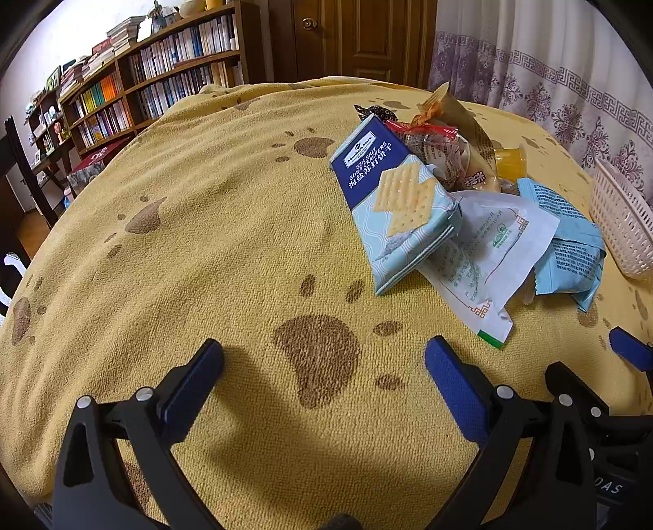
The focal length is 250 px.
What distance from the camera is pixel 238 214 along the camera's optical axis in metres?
0.165

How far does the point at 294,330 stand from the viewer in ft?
0.387

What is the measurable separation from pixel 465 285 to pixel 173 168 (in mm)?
252

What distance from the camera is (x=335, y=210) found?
167 millimetres

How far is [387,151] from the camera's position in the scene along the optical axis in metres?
0.137

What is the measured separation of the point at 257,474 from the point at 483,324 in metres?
0.129

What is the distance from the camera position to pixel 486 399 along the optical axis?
0.060 m

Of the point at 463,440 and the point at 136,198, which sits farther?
the point at 136,198

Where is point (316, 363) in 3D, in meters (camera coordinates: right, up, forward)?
(-0.004, -0.043, 0.108)

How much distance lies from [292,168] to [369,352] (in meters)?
0.158

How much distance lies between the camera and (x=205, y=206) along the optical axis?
0.167 m

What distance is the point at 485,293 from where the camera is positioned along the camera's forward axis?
0.111 meters

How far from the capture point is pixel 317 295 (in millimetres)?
129

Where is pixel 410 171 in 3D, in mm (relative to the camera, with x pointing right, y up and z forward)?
(45, 51, 118)

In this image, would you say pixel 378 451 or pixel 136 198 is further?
pixel 136 198

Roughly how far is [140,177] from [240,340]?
0.202 metres

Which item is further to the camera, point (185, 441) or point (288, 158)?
point (288, 158)

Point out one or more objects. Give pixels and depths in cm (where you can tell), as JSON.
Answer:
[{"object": "bookshelf", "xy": [163, 69]}, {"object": "soda cracker pack", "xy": [391, 204], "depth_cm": 12.4}]
